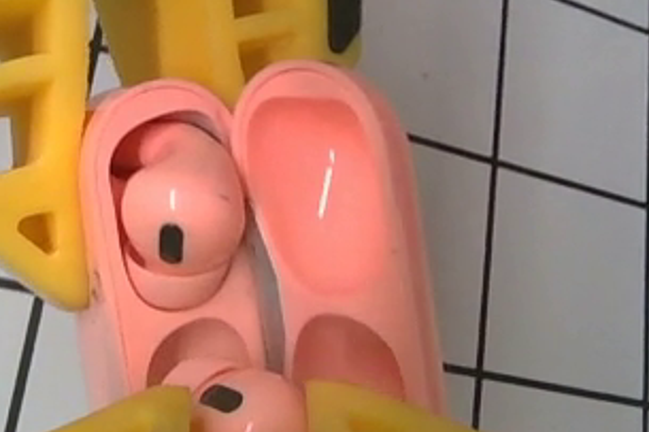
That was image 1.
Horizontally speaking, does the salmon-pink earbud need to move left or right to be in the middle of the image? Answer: right
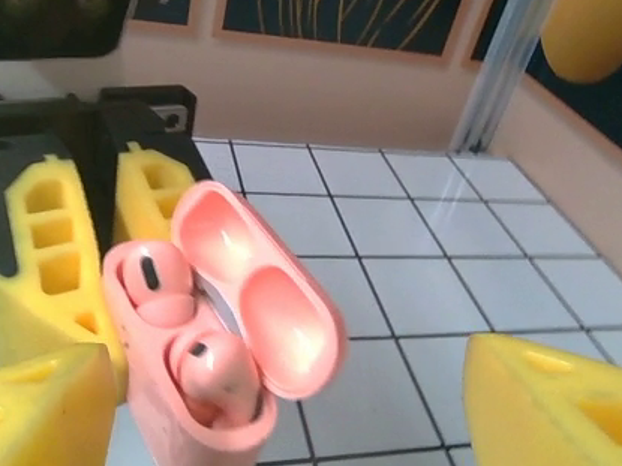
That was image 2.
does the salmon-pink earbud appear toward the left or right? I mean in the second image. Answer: left
